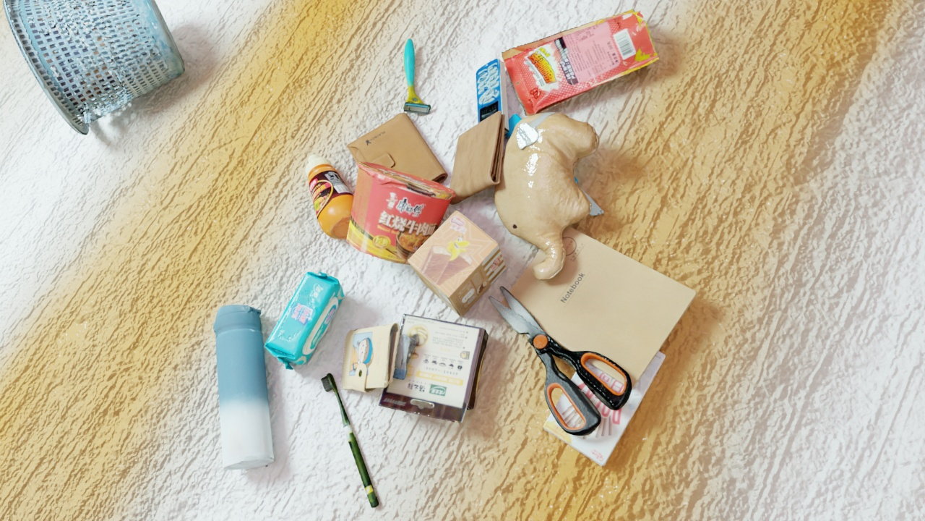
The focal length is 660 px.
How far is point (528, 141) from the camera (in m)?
0.94
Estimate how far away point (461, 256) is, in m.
0.84
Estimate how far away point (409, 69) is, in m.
1.02
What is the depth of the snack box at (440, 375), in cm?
85.6
